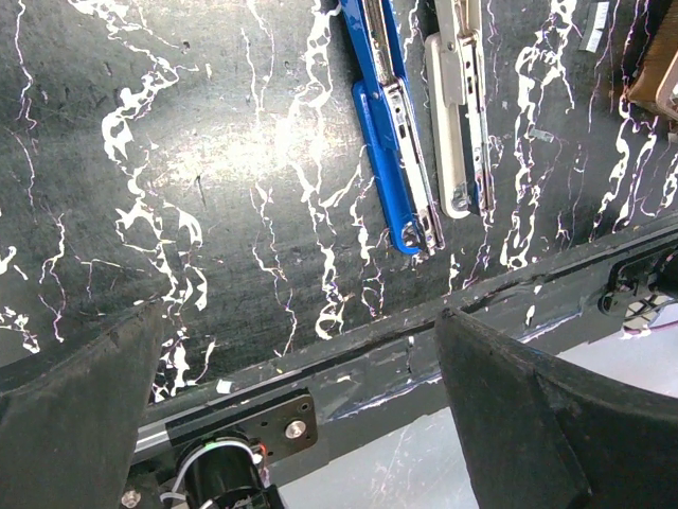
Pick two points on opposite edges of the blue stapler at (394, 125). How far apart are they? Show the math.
Real size ≈ 3.7 cm
Endpoints: (363, 132), (415, 121)
Apparent size = √((415 - 363)² + (132 - 121)²) = 53 px
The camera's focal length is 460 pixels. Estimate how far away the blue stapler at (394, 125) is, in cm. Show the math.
Distance = focal length · real size / apparent size = 460 · 3.7 / 53 = 32.1 cm
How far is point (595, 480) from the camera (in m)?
0.069
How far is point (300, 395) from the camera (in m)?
0.425
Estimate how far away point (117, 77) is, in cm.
25.8
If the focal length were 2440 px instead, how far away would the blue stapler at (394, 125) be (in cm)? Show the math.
Distance = focal length · real size / apparent size = 2440 · 3.7 / 53 = 170.3 cm
